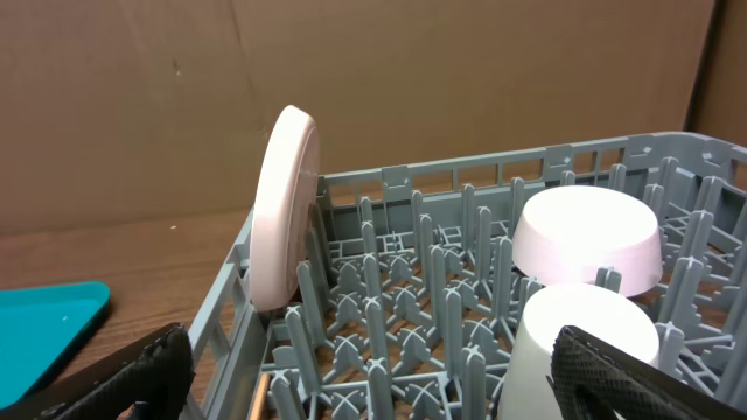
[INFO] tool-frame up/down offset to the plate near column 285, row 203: 34 mm down
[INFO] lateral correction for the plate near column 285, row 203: left
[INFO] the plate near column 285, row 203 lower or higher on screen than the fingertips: higher
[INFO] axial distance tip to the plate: 167 mm
